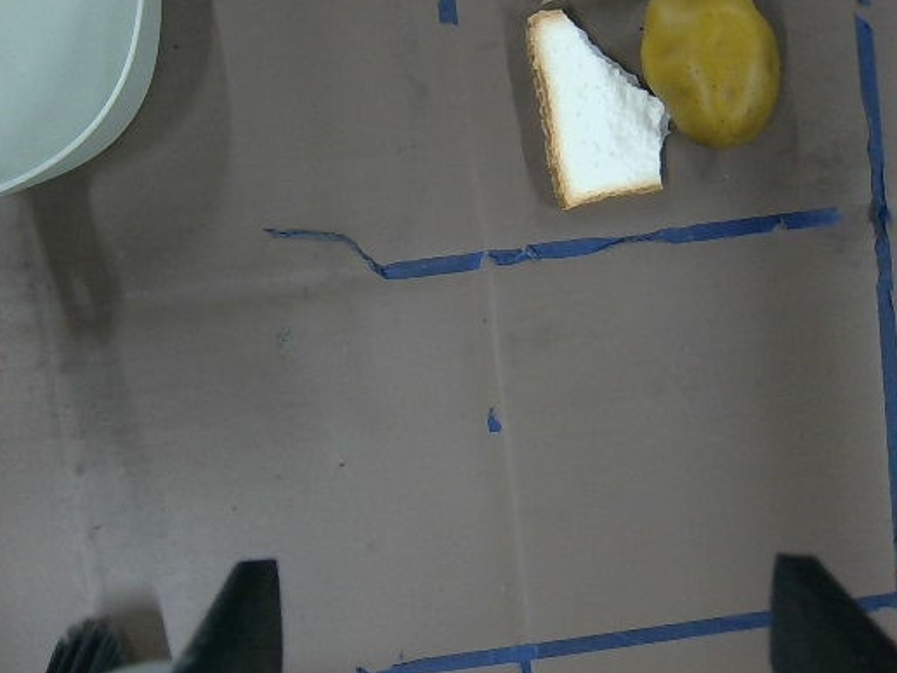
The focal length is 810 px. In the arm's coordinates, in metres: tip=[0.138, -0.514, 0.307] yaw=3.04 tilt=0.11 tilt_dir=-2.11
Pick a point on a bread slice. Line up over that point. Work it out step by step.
Bread slice: pixel (604, 125)
Spot straight below the gripper: (463, 377)
Offset right in the picture ≈ 0.081 m
Offset up in the picture ≈ 0.141 m
Picture right, in the arm's axes = (cos(yaw), sin(yaw)) = (cos(3.04), sin(3.04)) = (-0.995, 0.101)
Picture up, in the arm's axes = (-sin(yaw), cos(yaw)) = (-0.101, -0.995)
Move = offset right × picture right + offset up × picture up = 0.081 × (-0.995, 0.101) + 0.141 × (-0.101, -0.995) = (-0.095, -0.132) m
Target = tip + move = (0.138, -0.514) + (-0.095, -0.132) = (0.043, -0.646) m
Distance to move = √((-0.095)² + (-0.132)²) = 0.163 m
Lined up before the move (within 0.02 m)? 0.163 ≥ 0.02, so no
